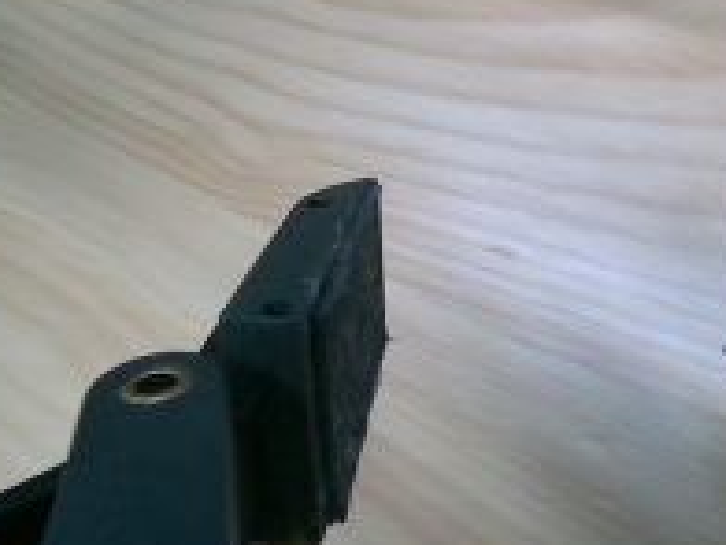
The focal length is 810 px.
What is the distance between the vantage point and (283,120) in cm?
18.1

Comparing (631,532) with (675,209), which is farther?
(675,209)

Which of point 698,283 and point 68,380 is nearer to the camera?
point 698,283

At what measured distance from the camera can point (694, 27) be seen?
0.156 m

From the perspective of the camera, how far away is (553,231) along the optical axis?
5.73 inches

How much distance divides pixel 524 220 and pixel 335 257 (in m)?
0.070

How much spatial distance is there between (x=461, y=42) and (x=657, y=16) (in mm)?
43

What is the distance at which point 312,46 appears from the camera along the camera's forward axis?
18.9 centimetres

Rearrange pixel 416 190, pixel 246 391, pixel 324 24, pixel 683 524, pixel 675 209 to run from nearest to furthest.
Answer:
pixel 246 391 → pixel 683 524 → pixel 675 209 → pixel 416 190 → pixel 324 24

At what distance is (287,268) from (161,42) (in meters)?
0.141

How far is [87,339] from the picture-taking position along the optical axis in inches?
6.68

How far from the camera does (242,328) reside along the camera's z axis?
2.97 inches

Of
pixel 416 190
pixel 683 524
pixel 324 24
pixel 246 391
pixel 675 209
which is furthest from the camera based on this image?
pixel 324 24

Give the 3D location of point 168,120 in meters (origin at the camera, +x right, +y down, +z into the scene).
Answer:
(-0.044, -0.035, 0.192)

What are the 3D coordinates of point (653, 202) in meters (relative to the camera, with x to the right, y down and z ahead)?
(0.053, -0.013, 0.141)

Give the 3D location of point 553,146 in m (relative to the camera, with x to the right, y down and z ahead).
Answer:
(0.038, -0.025, 0.154)

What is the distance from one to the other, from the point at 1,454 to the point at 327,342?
0.108 metres

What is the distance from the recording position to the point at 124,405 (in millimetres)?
71

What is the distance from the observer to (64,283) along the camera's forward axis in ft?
0.586

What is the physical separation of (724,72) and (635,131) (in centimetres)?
2.2

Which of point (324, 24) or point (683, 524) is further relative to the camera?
point (324, 24)

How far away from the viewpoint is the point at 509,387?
135 millimetres

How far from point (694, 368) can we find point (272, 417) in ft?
0.257
